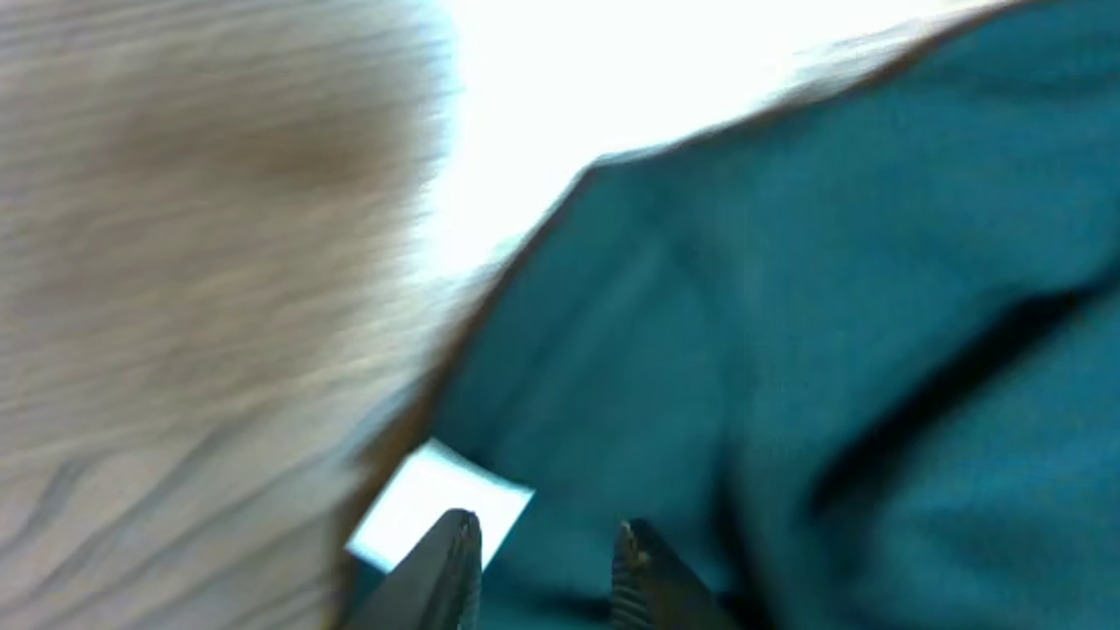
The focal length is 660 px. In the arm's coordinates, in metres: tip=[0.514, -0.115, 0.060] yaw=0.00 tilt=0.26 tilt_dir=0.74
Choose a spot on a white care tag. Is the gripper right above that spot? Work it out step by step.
White care tag: at (438, 482)
Where the gripper would land: (494, 374)
Error right in the image ≈ -0.014 m
Error up in the image ≈ -0.026 m
Image right, in the arm's axes = (cos(yaw), sin(yaw)) = (cos(0.00), sin(0.00)) = (1.000, 0.000)
Image up, in the arm's axes = (-sin(yaw), cos(yaw)) = (0.000, 1.000)
Move = error right × image right + error up × image up = -0.014 × (1.000, 0.000) + (-0.026) × (0.000, 1.000) = (-0.014, -0.026) m
Target = tip + move = (0.514, -0.115) + (-0.014, -0.026) = (0.500, -0.141) m
Distance to move = √((-0.014)² + (-0.026)²) = 0.030 m
Lined up (within 0.02 m)? 0.030 ≥ 0.02, so no
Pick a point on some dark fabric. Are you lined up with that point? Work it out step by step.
Dark fabric: at (881, 242)
Where the gripper would land: (494, 374)
Error right in the image ≈ 0.099 m
Error up in the image ≈ 0.029 m
Image right, in the arm's axes = (cos(yaw), sin(yaw)) = (cos(0.00), sin(0.00)) = (1.000, 0.000)
Image up, in the arm's axes = (-sin(yaw), cos(yaw)) = (0.000, 1.000)
Move = error right × image right + error up × image up = 0.099 × (1.000, 0.000) + 0.029 × (0.000, 1.000) = (0.099, 0.029) m
Target = tip + move = (0.514, -0.115) + (0.099, 0.029) = (0.613, -0.086) m
Distance to move = √(0.099² + 0.029²) = 0.103 m
Lined up (within 0.02 m)? 0.103 ≥ 0.02, so no
